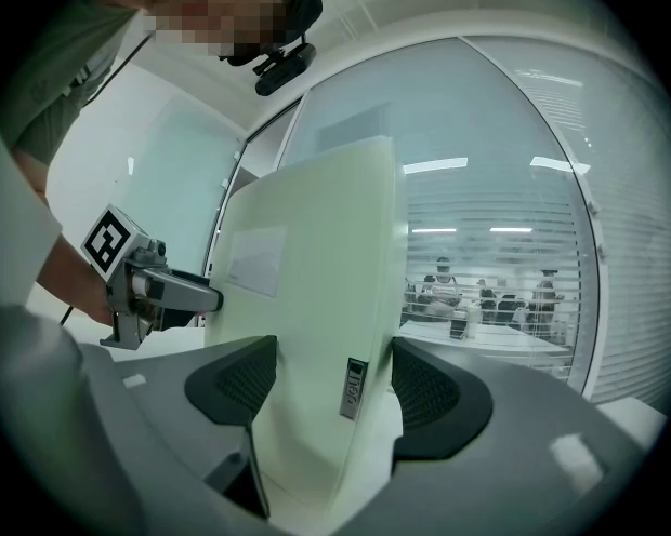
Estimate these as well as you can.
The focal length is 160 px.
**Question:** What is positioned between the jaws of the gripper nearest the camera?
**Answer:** A pale green, flat-sided object

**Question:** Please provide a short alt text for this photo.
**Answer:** Fisheye view from a gripper facing a pale green object, with a glass partition and people in a room beyond.

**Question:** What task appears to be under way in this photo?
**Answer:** A person appears to be using two hand-held grippers to handle a pale green, flat-sided object.

**Question:** Checking: how far is the surface at 365,237 from my camera right now? Answer in a sentence.
**Answer:** The range from the camera to the surface at 365,237 is 8.1 cm.

**Question:** Calculate the distance from the small label near 353,388 to the spot near 321,315. Answer in a sentence.
**Answer:** distance from the small label near 353,388 to the spot near 321,315 is roughly 4.1 cm

**Question:** Could you estimate how far the small label near 353,388 is from the camera? Answer in a sentence.
**Answer:** In camera coordinates, the small label near 353,388 has a depth of 7.1 cm.

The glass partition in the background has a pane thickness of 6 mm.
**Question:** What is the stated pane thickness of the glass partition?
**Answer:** 6 mm

